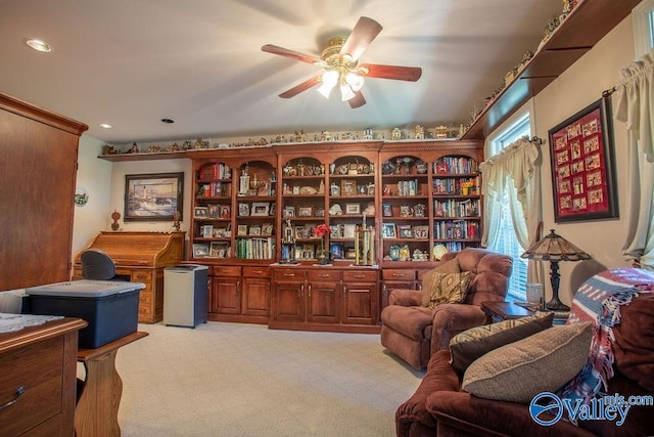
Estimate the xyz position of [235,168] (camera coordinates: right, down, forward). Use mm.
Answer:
(-1346, -737, 4520)

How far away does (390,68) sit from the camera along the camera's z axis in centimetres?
222

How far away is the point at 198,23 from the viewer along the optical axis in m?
2.21

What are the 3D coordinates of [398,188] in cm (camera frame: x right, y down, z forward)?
(102, -42, 439)

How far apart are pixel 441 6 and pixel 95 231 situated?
555cm

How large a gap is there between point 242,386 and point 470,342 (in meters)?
1.85

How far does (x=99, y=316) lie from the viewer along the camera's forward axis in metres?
1.32

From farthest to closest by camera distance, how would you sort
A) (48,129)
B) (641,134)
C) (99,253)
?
(99,253) > (641,134) > (48,129)

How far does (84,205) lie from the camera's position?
4.70 metres

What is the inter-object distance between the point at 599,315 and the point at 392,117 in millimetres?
3266

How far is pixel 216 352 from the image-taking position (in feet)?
10.3

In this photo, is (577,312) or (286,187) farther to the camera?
(286,187)

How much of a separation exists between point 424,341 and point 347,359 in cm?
77

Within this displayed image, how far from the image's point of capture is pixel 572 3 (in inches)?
69.0

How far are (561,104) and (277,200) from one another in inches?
127

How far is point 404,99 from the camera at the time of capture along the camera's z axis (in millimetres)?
3461

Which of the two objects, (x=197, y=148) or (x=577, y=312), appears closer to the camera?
(x=577, y=312)

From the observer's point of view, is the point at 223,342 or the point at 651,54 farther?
the point at 223,342

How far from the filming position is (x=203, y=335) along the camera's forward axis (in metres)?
3.71

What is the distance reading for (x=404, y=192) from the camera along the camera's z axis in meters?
4.29

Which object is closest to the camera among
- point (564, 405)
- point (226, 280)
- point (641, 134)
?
point (564, 405)

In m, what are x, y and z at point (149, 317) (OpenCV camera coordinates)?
(-2.41, 1.35, 4.18)

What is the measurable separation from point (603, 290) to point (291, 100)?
312 cm
